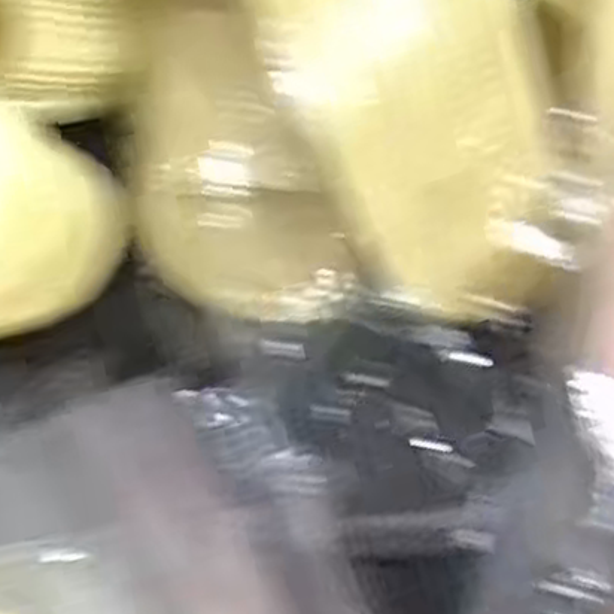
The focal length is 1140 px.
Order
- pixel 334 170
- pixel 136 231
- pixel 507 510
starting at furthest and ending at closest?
pixel 136 231 > pixel 334 170 > pixel 507 510

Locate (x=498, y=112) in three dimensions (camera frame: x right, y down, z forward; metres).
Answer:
(0.075, -0.077, 0.445)

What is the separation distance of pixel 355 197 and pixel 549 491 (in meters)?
0.136

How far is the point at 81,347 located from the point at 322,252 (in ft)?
0.340

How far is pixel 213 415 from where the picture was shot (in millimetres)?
438

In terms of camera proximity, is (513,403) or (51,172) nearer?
(513,403)

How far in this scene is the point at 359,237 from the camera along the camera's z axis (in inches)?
17.79

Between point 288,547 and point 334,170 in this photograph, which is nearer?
point 288,547

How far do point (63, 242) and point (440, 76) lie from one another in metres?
0.166

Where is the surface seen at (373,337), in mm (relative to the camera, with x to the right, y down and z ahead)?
(26, 12, 442)

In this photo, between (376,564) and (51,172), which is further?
(51,172)

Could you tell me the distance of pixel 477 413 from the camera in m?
0.423

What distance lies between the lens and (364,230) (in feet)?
1.480

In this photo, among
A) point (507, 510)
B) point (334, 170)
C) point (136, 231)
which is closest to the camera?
point (507, 510)

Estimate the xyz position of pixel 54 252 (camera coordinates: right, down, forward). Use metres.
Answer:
(-0.102, -0.022, 0.465)

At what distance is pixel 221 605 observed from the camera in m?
0.403

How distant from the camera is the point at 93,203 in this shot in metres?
0.484

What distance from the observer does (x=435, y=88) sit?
0.442 m

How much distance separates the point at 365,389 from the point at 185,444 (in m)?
0.071

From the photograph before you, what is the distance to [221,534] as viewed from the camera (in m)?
0.417

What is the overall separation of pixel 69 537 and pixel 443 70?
0.733ft

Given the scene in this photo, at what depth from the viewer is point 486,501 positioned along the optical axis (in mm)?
411

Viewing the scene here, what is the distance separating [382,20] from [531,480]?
0.608ft
